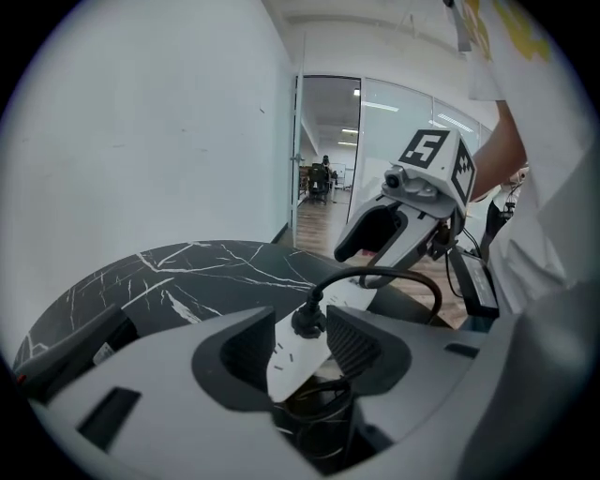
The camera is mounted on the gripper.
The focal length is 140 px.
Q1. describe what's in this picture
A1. A wrist or gripper camera view shows grey and black gripper jaws around a black plug by a white power strip over a black marbled table, with another gripper, a person in white and an open doorway behind.

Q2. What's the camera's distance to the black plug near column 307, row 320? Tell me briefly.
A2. 11.1 centimeters.

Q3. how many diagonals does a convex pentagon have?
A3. A convex pentagon has five diagonals.

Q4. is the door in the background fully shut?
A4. No, the door is open and you can see the room beyond it.

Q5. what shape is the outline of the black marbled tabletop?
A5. Round, with a curved edge

